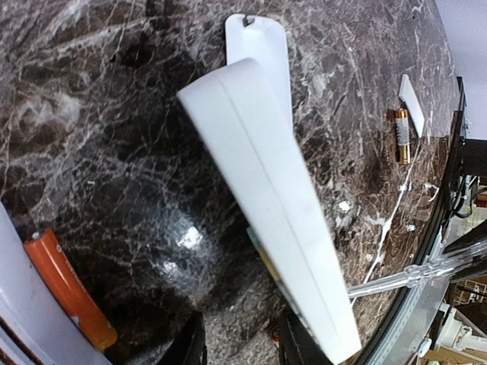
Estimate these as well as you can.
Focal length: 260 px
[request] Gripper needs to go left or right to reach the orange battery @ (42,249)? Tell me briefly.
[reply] Going by the photo, left.
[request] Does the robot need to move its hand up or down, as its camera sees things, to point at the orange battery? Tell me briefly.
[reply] Direction: up.
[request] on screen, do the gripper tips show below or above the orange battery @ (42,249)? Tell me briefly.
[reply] In the photo, the gripper tips are below the orange battery @ (42,249).
